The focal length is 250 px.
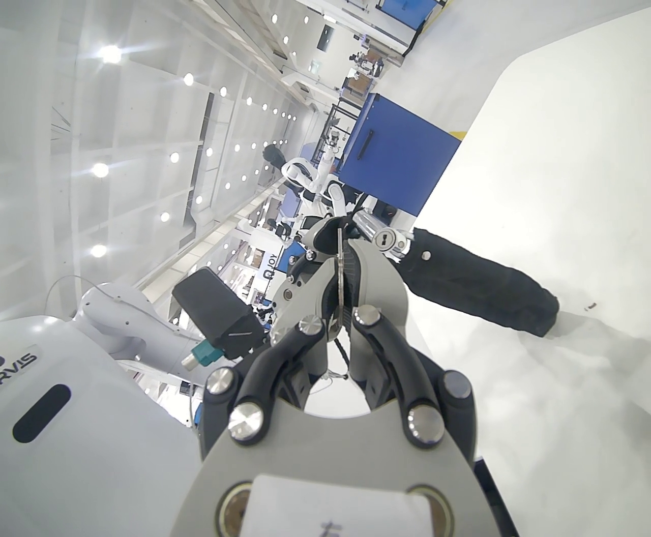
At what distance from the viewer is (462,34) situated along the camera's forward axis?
283.7 centimetres

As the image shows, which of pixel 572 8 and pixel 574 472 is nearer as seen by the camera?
pixel 574 472

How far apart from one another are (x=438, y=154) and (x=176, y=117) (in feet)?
14.727

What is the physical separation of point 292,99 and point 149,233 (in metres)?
4.992

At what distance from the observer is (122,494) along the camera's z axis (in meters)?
0.238

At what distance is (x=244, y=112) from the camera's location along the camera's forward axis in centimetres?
559.1

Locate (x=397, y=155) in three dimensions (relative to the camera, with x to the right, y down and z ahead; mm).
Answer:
(301, -476, 1139)

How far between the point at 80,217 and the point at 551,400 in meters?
4.381

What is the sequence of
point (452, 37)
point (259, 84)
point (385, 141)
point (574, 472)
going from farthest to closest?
1. point (259, 84)
2. point (452, 37)
3. point (385, 141)
4. point (574, 472)

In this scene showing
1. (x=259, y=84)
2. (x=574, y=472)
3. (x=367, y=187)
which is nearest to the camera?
(x=574, y=472)

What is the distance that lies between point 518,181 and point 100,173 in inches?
169.69

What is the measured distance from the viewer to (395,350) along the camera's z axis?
0.249 feet

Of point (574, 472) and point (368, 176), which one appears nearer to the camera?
point (574, 472)

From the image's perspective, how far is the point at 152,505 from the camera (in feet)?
0.825

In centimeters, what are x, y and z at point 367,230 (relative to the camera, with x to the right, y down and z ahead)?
(3.0, -2.3, 20.8)

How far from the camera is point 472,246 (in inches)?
17.42

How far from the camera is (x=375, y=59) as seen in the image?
537.8 cm

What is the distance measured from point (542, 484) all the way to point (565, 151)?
0.412 meters

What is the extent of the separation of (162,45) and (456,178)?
4.674m

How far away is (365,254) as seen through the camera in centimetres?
11.6

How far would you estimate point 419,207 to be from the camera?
1.259 metres

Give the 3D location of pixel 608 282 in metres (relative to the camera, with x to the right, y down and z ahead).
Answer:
(0.278, 0.026, 0.234)

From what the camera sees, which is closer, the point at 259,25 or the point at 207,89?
the point at 207,89
